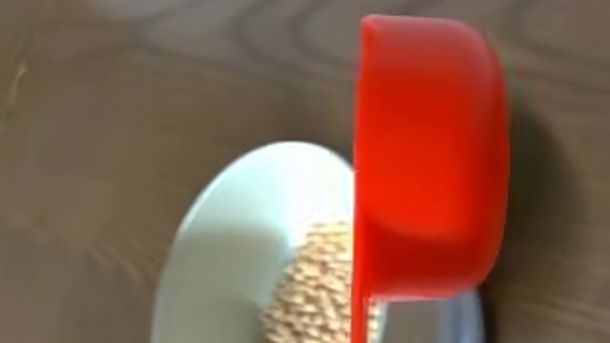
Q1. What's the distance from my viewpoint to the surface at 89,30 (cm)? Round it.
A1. Depth: 86 cm.

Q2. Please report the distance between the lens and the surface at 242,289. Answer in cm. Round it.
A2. The depth is 39 cm.

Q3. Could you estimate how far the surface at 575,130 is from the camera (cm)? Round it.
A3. I'd estimate 33 cm.

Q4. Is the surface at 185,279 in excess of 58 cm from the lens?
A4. no

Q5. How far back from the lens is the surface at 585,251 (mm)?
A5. It's about 307 mm away.

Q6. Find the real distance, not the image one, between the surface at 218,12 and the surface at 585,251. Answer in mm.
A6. They're about 442 mm apart.

